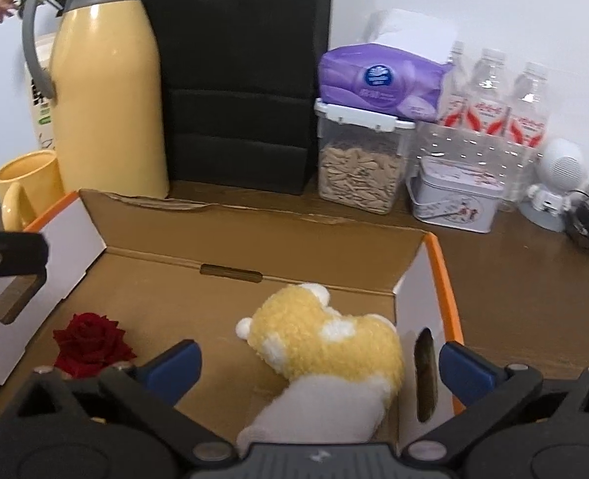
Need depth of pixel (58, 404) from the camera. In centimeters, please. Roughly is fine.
6 cm
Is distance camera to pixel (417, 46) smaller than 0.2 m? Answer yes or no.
no
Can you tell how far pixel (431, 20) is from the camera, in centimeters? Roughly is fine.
37 cm
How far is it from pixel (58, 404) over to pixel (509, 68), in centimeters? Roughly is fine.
57 cm
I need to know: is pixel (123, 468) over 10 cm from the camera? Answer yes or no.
no
